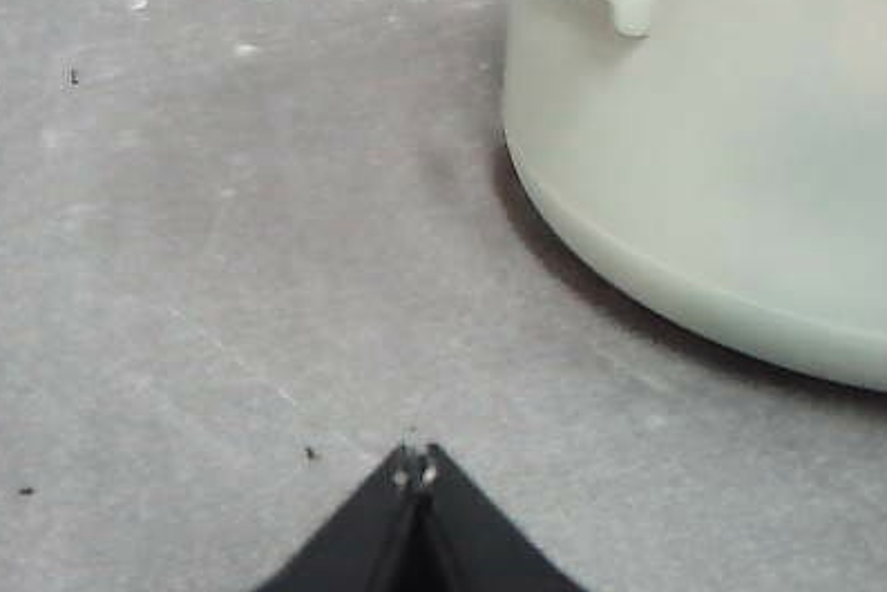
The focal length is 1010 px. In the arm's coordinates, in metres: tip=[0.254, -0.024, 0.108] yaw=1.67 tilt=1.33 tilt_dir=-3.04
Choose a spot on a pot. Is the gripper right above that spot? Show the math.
Pot: pixel (823, 92)
Spot straight below the gripper: below the image
Gap right in the image ≈ 0.088 m
Gap up in the image ≈ 0.109 m
Image right, in the arm's axes = (cos(yaw), sin(yaw)) = (cos(1.67), sin(1.67)) = (-0.099, 0.995)
Image up, in the arm's axes = (-sin(yaw), cos(yaw)) = (-0.995, -0.099)
Move = gap right × image right + gap up × image up = 0.088 × (-0.099, 0.995) + 0.109 × (-0.995, -0.099) = (-0.117, 0.077) m
Target = tip + move = (0.254, -0.024) + (-0.117, 0.077) = (0.137, 0.053) m
Distance to move = √((-0.117)² + 0.077²) = 0.140 m
Lined up (within 0.02 m)? 0.140 ≥ 0.02, so no
